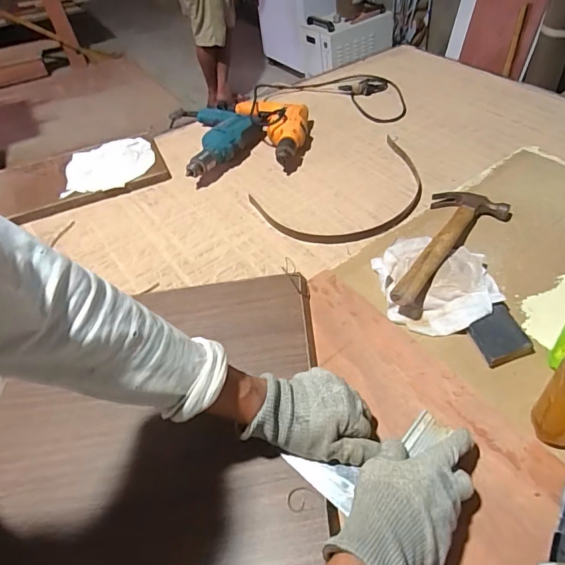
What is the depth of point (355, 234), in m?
0.852
